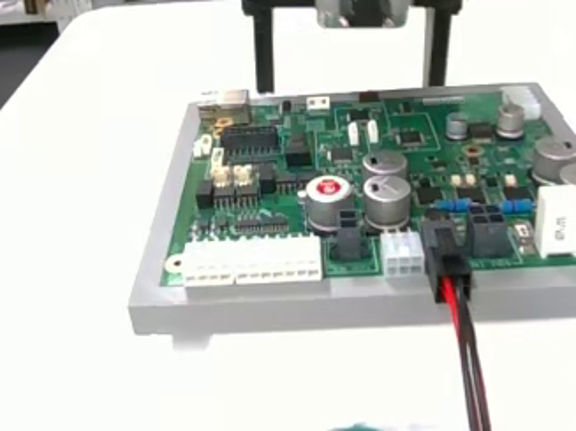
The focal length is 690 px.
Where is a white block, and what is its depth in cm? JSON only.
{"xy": [561, 217], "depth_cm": 24.0}
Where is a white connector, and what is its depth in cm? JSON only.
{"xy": [398, 252], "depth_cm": 25.0}
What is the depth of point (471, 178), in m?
0.300
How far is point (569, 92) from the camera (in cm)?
68.4
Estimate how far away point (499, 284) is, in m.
0.239
